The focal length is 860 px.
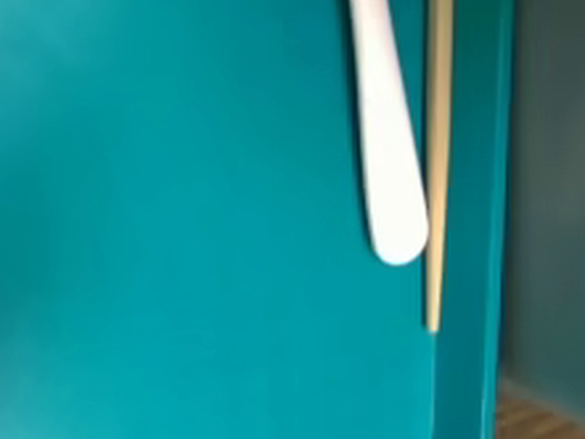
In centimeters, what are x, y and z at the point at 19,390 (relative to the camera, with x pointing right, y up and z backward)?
(-8.5, -5.4, -26.0)

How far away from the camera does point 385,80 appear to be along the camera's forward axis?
0.29m

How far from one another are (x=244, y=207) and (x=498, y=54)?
0.317ft

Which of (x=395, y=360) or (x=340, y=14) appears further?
(x=395, y=360)

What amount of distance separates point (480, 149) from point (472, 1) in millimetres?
49

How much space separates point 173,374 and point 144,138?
0.08m

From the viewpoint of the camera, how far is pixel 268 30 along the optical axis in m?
0.27

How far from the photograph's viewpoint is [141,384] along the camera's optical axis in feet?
0.92

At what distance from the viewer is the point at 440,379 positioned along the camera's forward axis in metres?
0.34

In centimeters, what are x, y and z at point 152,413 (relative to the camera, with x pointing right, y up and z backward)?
(-4.7, -6.5, -28.5)

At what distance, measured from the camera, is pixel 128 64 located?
0.25 meters

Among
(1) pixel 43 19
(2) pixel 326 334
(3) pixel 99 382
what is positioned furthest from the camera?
(2) pixel 326 334

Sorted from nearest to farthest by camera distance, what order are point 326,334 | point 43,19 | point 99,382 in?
point 43,19
point 99,382
point 326,334

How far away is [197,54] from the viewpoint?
0.26 m

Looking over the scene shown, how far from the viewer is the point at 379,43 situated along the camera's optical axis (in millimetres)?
284

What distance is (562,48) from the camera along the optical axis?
0.29 metres

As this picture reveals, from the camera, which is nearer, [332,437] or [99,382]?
[99,382]

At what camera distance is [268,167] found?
0.935ft

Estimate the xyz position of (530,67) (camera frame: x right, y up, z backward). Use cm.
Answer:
(7.4, 4.9, -30.4)

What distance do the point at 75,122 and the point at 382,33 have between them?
101 millimetres

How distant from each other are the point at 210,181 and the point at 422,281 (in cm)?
9.4

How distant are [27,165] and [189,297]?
0.07 m
